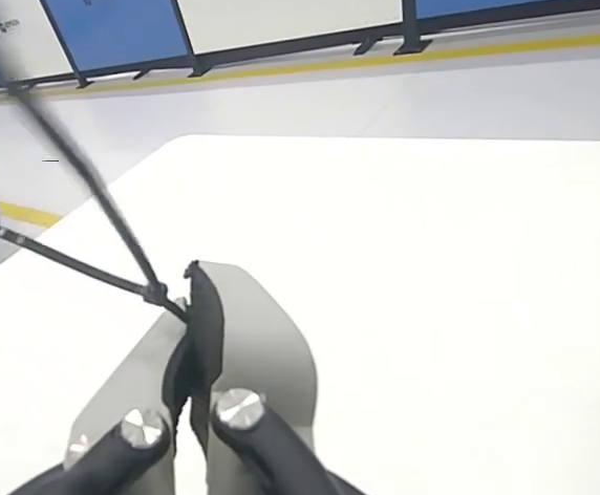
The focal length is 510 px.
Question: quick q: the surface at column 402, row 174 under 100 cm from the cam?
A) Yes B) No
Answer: A

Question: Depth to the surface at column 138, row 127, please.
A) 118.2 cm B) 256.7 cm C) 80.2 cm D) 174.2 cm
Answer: B

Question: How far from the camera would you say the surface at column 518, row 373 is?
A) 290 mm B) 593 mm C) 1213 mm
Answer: A

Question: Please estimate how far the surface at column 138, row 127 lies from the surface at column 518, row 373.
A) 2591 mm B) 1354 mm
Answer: A

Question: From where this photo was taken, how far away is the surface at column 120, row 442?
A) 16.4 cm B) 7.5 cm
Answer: B

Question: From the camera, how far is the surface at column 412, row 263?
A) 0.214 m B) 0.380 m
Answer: B

